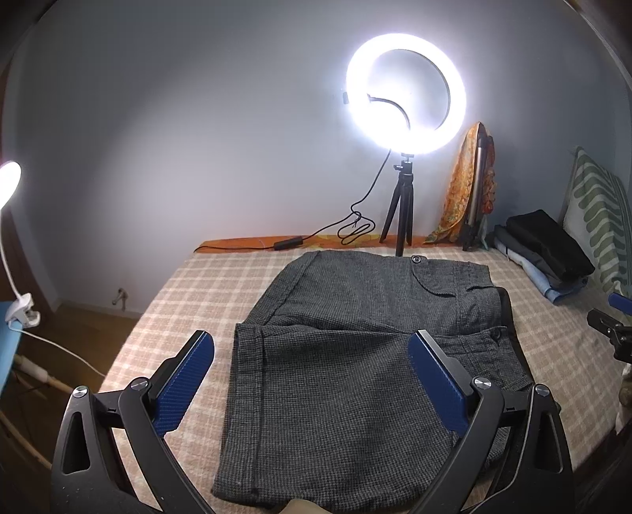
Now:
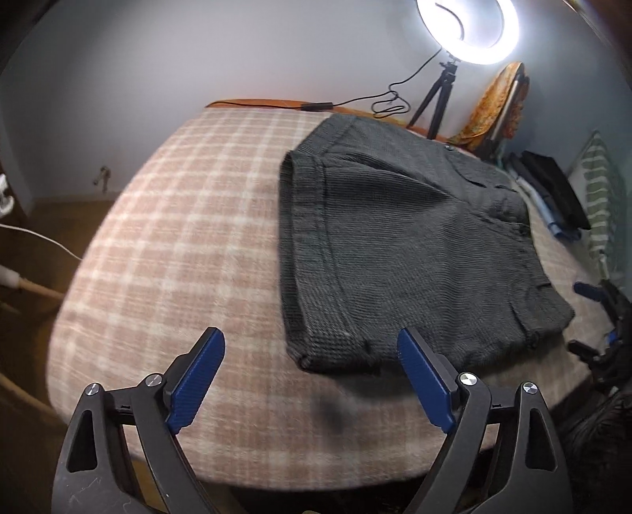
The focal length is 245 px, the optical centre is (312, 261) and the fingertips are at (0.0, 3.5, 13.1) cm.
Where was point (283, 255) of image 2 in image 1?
[226, 415]
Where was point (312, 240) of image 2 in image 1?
[248, 405]
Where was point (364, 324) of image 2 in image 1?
[266, 475]
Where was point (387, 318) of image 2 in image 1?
[292, 470]
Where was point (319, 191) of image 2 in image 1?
[258, 361]
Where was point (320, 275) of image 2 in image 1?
[245, 436]
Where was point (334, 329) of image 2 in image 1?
[233, 478]
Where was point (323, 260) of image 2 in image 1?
[252, 423]
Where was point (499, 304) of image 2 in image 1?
[432, 445]
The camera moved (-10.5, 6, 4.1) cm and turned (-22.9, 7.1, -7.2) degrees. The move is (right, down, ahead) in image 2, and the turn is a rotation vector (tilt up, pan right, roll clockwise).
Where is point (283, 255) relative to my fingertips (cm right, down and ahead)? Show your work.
Same point in image 1: (226, 415)
Lens distortion: too large to triangulate
Depth ≈ 19.1 cm
Right of the camera = (x - centre x) × depth / focal length = (283 - 312) × 19.1 / 245 = -2.3 cm
Down from the camera = (y - centre y) × depth / focal length = (255 - 261) × 19.1 / 245 = -0.5 cm
From the fingertips = (right, down, depth) - fingertips = (-2.3, -0.5, 19.1) - (0.0, 3.5, 13.1) = (-2.3, -4.0, 6.0) cm
Would closing now pinch that exact spot? no
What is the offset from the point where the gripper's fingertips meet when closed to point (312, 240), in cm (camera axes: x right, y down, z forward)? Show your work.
Same point in image 1: (248, 405)
Lens distortion: too large to triangulate
Depth ≈ 19.4 cm
Right of the camera = (x - centre x) × depth / focal length = (312 - 312) × 19.4 / 245 = 0.0 cm
Down from the camera = (y - centre y) × depth / focal length = (240 - 261) × 19.4 / 245 = -1.7 cm
From the fingertips = (right, down, depth) - fingertips = (0.0, -1.7, 19.4) - (0.0, 3.5, 13.1) = (0.0, -5.2, 6.3) cm
Would closing now pinch that exact spot? no
